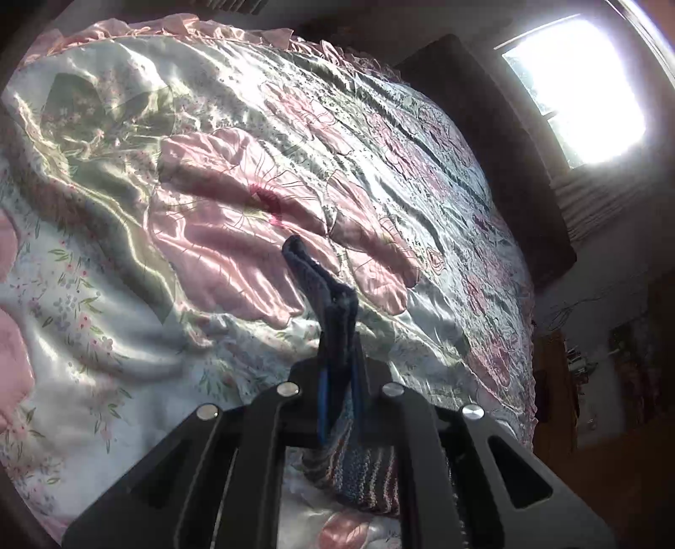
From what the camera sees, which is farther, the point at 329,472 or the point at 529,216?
the point at 529,216

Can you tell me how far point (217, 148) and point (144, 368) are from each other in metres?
0.22

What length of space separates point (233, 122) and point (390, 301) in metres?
0.32

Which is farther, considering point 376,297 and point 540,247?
point 540,247

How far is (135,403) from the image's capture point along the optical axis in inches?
4.40

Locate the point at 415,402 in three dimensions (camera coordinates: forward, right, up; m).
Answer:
(0.070, 0.023, -0.038)

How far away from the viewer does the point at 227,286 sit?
0.652 feet

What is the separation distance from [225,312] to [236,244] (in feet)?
0.21

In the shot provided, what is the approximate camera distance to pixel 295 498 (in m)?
0.15

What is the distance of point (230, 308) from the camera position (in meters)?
0.19

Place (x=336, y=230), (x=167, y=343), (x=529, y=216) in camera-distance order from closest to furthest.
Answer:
(x=167, y=343)
(x=336, y=230)
(x=529, y=216)

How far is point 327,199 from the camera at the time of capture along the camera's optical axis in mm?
338

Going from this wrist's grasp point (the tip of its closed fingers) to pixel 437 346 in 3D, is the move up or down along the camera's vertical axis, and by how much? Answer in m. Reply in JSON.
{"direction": "down", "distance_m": 0.085}

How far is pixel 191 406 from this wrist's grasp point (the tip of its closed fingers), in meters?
0.12

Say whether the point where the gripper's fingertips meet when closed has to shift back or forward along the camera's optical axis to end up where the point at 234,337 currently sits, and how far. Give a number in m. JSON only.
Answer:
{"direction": "forward", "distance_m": 0.057}

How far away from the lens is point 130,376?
11.7cm

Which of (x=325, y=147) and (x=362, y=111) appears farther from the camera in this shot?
(x=362, y=111)

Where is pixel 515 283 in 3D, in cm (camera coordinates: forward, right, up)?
(117.4, 95.4, -2.7)

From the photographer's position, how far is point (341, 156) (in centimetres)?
40.9

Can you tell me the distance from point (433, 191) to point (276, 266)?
0.65 m

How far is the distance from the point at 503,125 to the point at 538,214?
0.61 m

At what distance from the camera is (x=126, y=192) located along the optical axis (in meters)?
0.15

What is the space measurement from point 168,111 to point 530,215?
1833 millimetres

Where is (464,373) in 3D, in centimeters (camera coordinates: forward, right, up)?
(47.0, 26.1, -19.8)

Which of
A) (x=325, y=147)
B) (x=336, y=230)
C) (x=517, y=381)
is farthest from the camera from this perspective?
(x=517, y=381)

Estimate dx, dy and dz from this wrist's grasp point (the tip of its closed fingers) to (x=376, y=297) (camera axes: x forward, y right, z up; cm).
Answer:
(21.4, 5.0, 0.9)

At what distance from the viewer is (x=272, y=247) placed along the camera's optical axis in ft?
0.81
